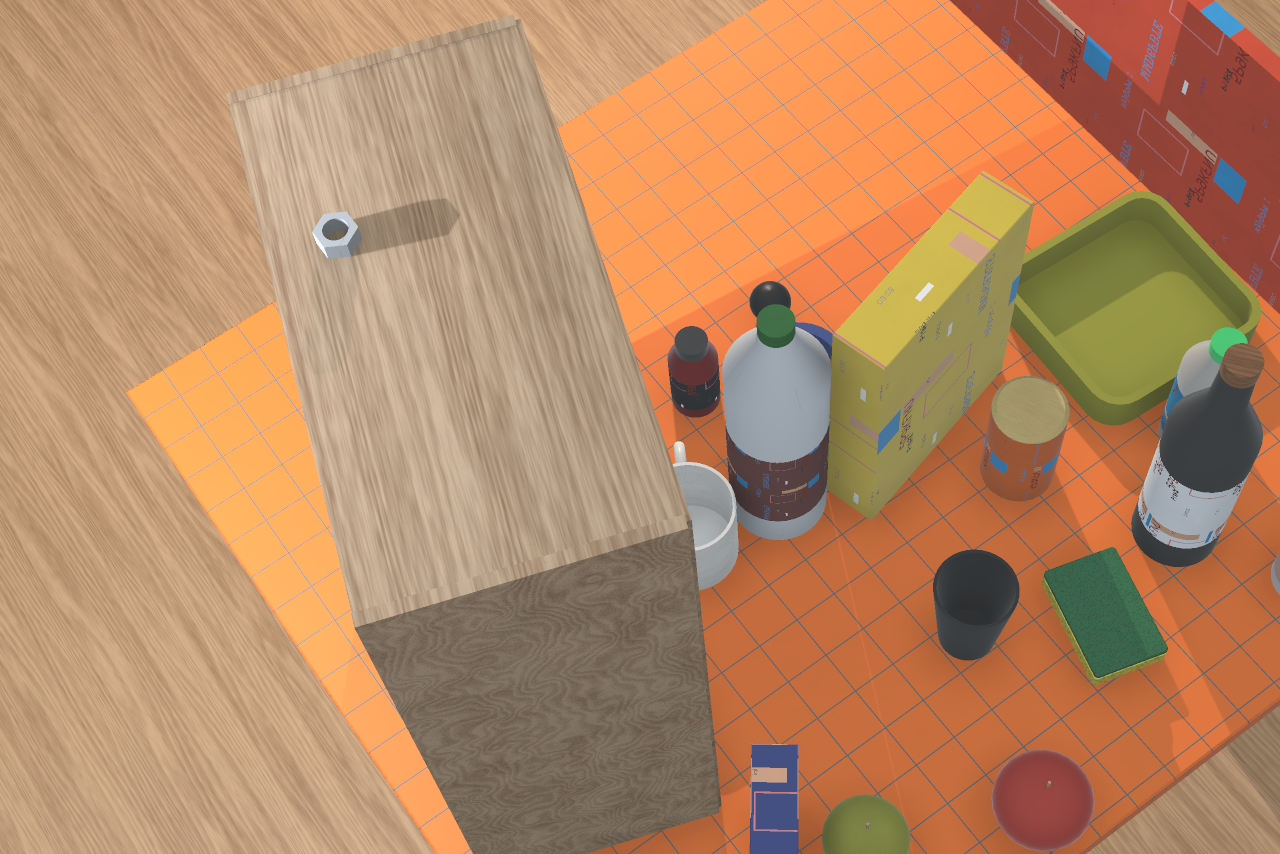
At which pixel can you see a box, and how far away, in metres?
(924, 344), 1.564 metres

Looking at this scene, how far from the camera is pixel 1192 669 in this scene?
1.675 metres

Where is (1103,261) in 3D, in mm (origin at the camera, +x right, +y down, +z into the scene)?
(444, -158, 1868)

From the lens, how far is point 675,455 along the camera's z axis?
1.722m

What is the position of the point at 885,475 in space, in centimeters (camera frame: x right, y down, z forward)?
(21.5, 4.2, 170.7)

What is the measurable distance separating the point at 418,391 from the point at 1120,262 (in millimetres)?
906

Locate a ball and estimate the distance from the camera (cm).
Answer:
[768,296], 183.3 cm

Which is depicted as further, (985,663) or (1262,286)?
(1262,286)

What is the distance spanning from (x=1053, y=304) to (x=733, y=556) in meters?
0.403

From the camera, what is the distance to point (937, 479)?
5.826ft

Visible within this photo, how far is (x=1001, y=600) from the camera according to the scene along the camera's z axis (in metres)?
1.660

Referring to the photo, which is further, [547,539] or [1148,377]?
[1148,377]

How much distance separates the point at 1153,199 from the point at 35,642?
166.9 cm

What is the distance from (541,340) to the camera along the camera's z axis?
1.208 m

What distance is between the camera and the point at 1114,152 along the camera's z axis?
7.087 ft

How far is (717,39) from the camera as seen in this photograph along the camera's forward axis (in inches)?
79.86

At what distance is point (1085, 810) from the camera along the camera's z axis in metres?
1.564

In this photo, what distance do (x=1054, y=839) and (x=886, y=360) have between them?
40.9 cm

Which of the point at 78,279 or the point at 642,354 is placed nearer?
the point at 642,354
